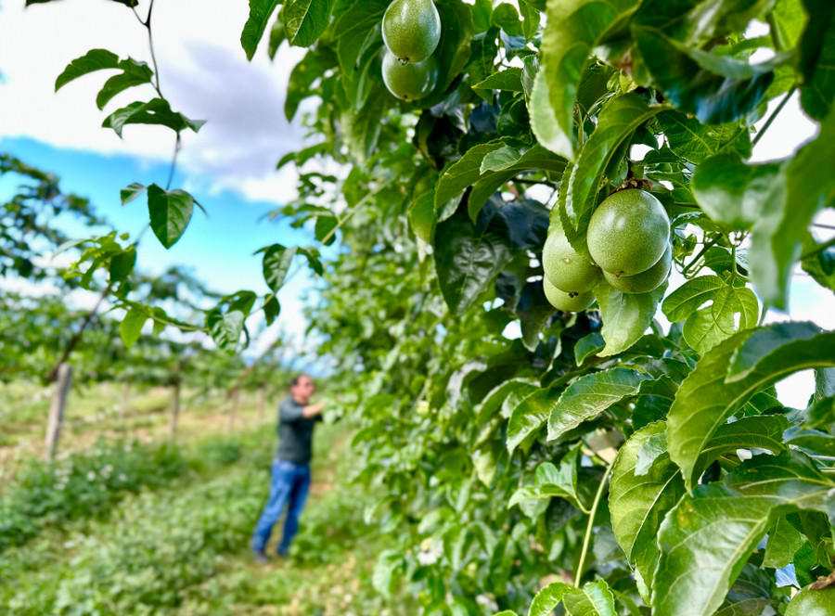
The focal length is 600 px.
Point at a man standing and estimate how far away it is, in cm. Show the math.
Pixel: (289, 467)
Endpoints: (265, 561), (306, 376)
Size in the image = sqrt((306 - 265)^2 + (561 - 376)^2) = 189 px
Actual size ≈ 148.2 cm
Depth = focal length * actual size / size in the image = 600 * 148.2 / 189 = 470.5 cm
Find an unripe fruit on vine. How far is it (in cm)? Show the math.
Pixel: (628, 232)
Endpoints: (604, 271), (651, 195)
Size in the image = sqrt((651 - 604)^2 + (271 - 195)^2) = 89 px
Actual size ≈ 7.7 cm
Depth = focal length * actual size / size in the image = 600 * 7.7 / 89 = 51.9 cm
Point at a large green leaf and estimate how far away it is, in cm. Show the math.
Pixel: (642, 502)
Endpoints: (642, 593), (649, 424)
Size in the image = sqrt((649 - 642)^2 + (593 - 424)^2) = 169 px
Actual size ≈ 16.6 cm
Depth = focal length * actual size / size in the image = 600 * 16.6 / 169 = 58.9 cm
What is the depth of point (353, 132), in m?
1.129
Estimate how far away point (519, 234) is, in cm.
86.7
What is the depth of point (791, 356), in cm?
40.4
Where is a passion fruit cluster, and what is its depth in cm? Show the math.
Pixel: (610, 251)
Endpoints: (545, 292), (667, 217)
Size in the image = sqrt((667 - 545)^2 + (292 - 217)^2) = 143 px
Actual size ≈ 12.5 cm
Depth = focal length * actual size / size in the image = 600 * 12.5 / 143 = 52.4 cm
